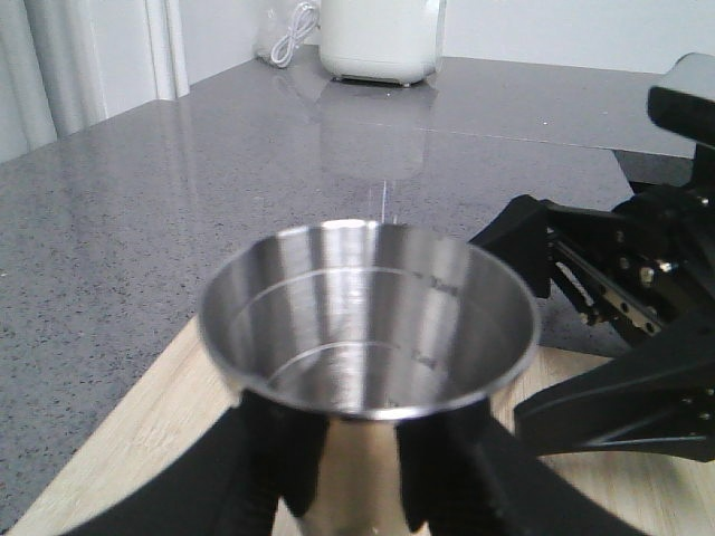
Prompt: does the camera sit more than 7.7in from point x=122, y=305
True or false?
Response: True.

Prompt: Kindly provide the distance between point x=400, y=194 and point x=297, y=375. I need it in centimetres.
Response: 44.3cm.

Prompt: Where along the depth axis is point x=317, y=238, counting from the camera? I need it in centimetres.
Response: 10.2cm.

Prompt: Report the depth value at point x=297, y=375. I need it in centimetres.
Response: 10.4cm.

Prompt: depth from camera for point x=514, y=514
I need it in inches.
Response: 2.4in.

